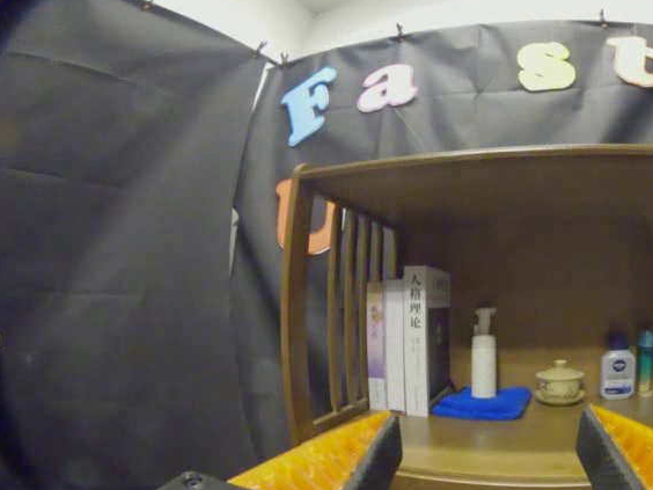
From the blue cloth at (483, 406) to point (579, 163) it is 16.6 inches.
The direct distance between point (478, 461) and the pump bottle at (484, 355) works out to 11.0 inches.
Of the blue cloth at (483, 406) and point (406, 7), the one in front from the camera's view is the blue cloth at (483, 406).
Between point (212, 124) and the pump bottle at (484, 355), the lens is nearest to the pump bottle at (484, 355).
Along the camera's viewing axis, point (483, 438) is 15.3 inches out.
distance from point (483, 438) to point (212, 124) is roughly 53.2 inches
